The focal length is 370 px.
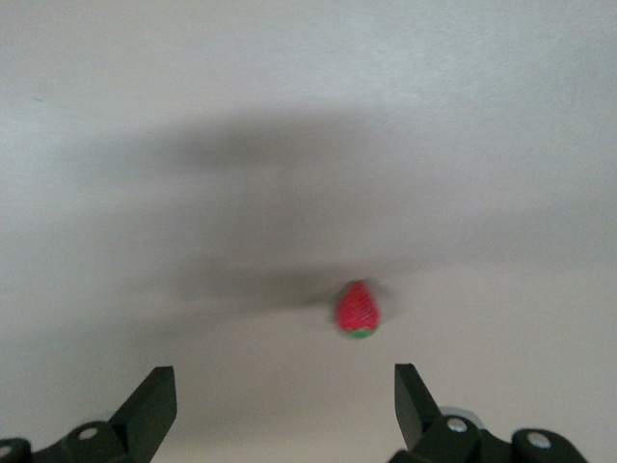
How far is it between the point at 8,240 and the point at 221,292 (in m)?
0.16

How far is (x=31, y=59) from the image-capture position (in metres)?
0.22

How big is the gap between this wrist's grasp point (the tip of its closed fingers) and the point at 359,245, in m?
0.11

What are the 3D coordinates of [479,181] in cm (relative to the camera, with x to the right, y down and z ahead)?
(10.6, -3.2, 23.4)

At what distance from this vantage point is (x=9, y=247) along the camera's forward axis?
0.869 ft

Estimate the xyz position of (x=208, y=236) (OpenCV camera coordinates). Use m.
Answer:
(-0.070, 0.003, 0.256)

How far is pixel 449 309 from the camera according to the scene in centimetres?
26.5

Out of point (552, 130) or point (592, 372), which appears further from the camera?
point (592, 372)

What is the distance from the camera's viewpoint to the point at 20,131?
0.781ft

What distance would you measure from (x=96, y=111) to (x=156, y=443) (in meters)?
0.20

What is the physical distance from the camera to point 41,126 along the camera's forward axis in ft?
0.78

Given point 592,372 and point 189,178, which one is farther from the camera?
point 592,372

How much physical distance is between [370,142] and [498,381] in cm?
20.7

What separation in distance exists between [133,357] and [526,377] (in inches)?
11.95

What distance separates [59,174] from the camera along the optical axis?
246mm

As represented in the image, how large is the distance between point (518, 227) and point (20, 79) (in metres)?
0.33

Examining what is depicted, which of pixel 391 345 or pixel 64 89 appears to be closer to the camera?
pixel 64 89

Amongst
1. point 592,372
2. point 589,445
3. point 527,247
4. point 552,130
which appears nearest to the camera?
point 552,130

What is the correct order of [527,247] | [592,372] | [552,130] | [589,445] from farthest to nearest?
[589,445]
[592,372]
[527,247]
[552,130]

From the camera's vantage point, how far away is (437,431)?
101 mm

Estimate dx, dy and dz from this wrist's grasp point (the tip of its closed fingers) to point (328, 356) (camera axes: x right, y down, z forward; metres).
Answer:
(0.024, 0.034, 0.120)

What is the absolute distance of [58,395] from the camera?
1.008ft

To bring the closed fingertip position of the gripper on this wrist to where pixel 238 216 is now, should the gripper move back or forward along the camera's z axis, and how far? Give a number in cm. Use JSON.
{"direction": "forward", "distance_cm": 8.6}

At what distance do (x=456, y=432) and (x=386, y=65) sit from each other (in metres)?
0.19

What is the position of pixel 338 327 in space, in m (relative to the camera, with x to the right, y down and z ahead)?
(0.021, 0.070, 0.275)

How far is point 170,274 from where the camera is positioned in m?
0.27

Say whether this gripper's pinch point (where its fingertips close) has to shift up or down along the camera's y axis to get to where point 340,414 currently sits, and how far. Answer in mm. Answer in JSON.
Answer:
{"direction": "down", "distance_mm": 87}
